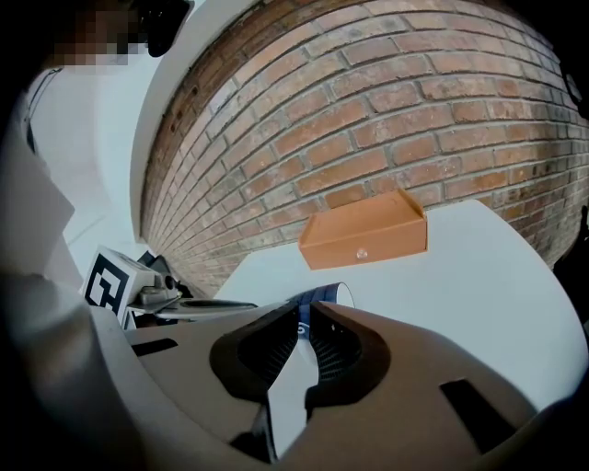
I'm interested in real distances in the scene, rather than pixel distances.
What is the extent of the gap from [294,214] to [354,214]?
0.182 meters

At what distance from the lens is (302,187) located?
14.11 inches

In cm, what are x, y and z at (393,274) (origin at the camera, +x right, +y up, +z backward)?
(15.9, -6.8, -20.6)

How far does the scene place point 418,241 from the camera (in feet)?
0.640

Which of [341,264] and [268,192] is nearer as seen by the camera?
[341,264]

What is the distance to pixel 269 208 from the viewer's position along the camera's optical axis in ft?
1.414

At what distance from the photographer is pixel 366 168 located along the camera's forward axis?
0.926ft

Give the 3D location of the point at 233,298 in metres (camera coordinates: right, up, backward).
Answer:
(-0.195, -0.187, -0.363)

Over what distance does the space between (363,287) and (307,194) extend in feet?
0.860

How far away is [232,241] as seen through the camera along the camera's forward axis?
1.961 feet

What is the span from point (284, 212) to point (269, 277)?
199 mm

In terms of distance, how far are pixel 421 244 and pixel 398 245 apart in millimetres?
43

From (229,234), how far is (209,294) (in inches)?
50.87

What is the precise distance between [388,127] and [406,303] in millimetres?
329

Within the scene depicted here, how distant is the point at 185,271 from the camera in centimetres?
125.7

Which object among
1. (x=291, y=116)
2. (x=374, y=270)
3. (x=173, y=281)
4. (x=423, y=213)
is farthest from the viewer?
(x=173, y=281)

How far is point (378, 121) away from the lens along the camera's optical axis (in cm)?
21.8

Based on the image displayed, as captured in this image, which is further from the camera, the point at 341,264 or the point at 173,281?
the point at 173,281

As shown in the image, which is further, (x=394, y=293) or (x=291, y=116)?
(x=291, y=116)

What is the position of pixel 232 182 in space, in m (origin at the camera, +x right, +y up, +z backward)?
(-0.224, 0.172, -0.417)

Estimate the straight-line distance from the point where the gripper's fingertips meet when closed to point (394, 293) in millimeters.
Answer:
171

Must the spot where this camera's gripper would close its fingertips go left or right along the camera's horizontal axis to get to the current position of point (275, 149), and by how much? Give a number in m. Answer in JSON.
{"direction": "left", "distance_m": 0.056}

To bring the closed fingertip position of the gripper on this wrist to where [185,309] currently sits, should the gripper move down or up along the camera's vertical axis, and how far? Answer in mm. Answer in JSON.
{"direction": "down", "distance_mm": 20}

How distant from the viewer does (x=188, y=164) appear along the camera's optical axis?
0.429 m

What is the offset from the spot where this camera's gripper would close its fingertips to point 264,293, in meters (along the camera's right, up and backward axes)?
(-0.081, -0.095, -0.219)

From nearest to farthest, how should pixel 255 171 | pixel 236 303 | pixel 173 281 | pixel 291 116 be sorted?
pixel 236 303
pixel 291 116
pixel 255 171
pixel 173 281

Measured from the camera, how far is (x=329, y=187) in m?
0.336
